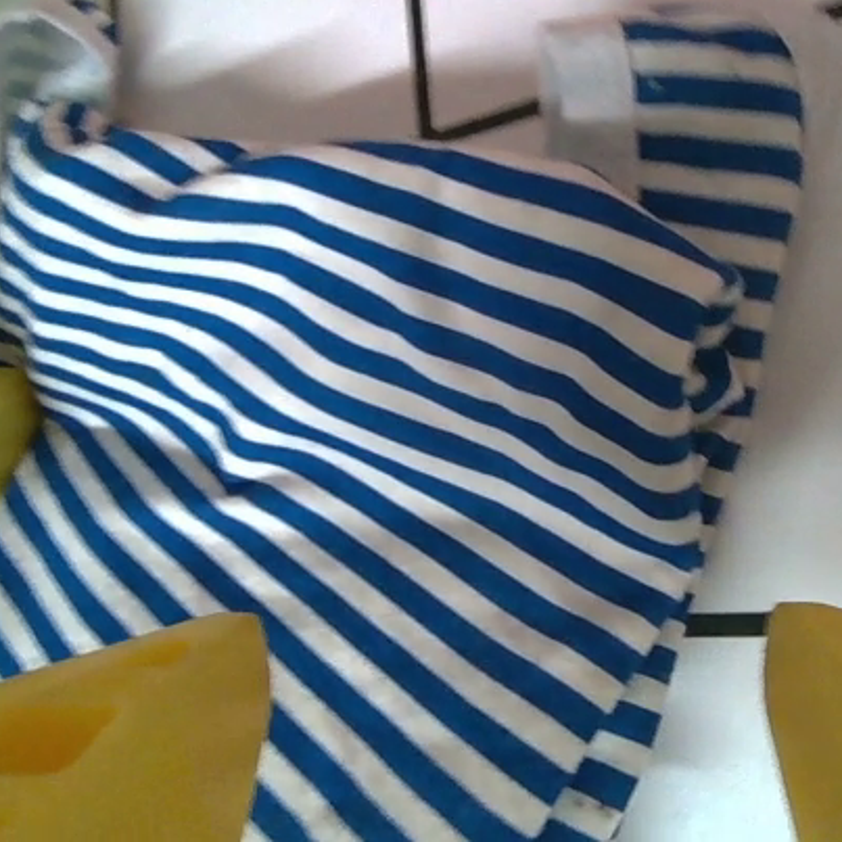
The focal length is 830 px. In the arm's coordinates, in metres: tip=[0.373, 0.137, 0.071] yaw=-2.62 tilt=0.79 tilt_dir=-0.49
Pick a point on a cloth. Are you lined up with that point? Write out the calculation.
Cloth: pixel (404, 402)
Where the gripper would land if lowered straight down: (630, 611)
Gap right in the picture ≈ -0.038 m
Gap up in the picture ≈ 0.034 m
Picture right, in the arm's axes = (cos(yaw), sin(yaw)) = (cos(-2.62), sin(-2.62)) = (-0.867, -0.498)
Picture up, in the arm's axes = (-sin(yaw), cos(yaw)) = (0.498, -0.867)
Move = gap right · picture right + gap up · picture up = -0.038 · (-0.867, -0.498) + 0.034 · (0.498, -0.867) = (0.050, -0.011) m
New position = tip + move = (0.373, 0.137) + (0.050, -0.011) = (0.423, 0.126) m
Distance to move = √(0.050² + (-0.011)²) = 0.051 m
Lined up (within 0.02 m)? 0.051 ≥ 0.02, so no
